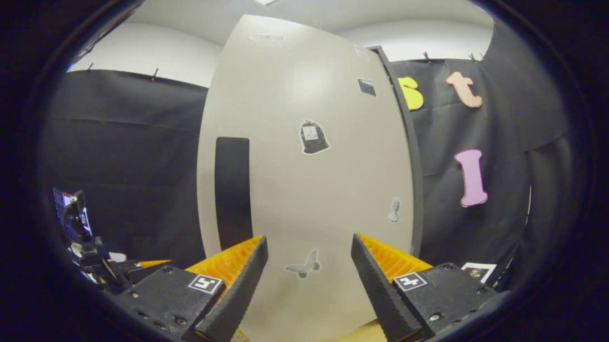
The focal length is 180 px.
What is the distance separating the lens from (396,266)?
88mm

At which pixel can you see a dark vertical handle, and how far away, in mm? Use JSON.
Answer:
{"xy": [232, 192], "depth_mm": 172}

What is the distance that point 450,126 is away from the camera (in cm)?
65.2

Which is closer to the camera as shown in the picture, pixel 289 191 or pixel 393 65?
pixel 289 191

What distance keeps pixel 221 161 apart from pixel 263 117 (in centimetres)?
7.7

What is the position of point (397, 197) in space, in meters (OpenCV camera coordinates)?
(0.167, 0.055, 0.287)

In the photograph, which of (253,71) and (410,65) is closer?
(253,71)

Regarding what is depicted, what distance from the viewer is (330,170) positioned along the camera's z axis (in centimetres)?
23.2

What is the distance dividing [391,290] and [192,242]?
107.1 centimetres

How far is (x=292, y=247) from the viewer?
194mm

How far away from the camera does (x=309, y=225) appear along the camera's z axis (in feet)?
0.681

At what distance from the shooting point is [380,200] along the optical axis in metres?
0.265

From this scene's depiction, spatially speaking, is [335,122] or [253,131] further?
[335,122]

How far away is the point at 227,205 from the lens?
6.61 inches

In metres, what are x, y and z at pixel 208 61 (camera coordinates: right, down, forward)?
(-1.102, -1.418, 1.470)

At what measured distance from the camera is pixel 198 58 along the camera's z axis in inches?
53.51

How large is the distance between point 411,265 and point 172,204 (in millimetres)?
1134

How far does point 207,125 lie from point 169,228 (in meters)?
1.026
